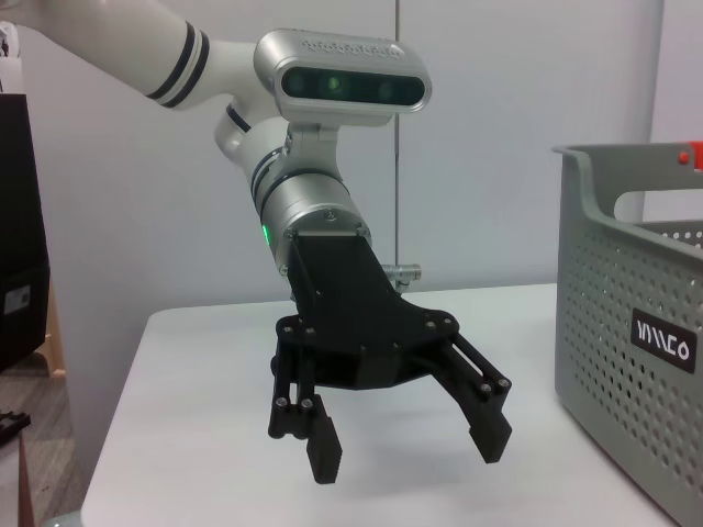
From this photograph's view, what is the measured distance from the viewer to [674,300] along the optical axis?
1.183ft

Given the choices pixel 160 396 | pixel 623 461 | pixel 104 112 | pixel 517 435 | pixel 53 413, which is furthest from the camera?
pixel 53 413

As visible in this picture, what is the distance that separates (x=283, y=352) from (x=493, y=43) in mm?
571

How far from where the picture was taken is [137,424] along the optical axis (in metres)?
0.513

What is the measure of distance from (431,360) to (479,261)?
0.509 metres

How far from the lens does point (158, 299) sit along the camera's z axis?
2.642 feet

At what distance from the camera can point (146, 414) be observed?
1.728 feet

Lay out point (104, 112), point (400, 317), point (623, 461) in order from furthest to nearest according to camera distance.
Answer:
1. point (104, 112)
2. point (623, 461)
3. point (400, 317)

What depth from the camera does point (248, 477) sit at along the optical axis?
1.444 feet

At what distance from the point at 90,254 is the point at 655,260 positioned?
628 mm

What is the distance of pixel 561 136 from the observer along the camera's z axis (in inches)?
32.23

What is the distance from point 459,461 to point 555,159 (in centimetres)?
48.9

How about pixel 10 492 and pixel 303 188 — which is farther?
pixel 10 492

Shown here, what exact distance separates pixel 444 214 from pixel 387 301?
18.71 inches

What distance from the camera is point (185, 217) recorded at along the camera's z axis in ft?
2.570

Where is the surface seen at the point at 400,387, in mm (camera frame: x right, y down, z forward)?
(36, 103, 564)

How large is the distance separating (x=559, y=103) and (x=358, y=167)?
254mm

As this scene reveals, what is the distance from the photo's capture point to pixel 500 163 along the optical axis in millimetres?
816

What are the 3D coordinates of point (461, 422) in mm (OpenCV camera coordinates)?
(78, 118, 505)

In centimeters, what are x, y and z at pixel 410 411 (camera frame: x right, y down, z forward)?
(4.1, 11.4, 52.3)

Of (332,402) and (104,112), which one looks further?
(104,112)

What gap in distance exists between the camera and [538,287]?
83.4 cm

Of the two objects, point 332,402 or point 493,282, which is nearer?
point 332,402
